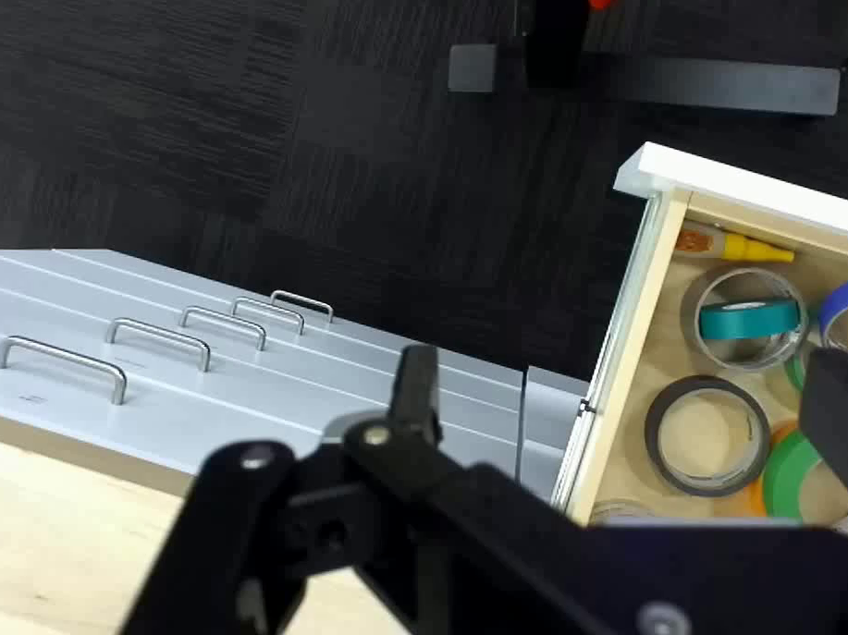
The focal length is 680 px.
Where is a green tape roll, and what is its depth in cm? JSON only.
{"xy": [748, 319], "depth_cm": 48.6}
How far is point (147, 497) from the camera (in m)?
0.428
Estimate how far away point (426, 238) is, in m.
1.281
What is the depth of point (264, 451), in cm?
10.8
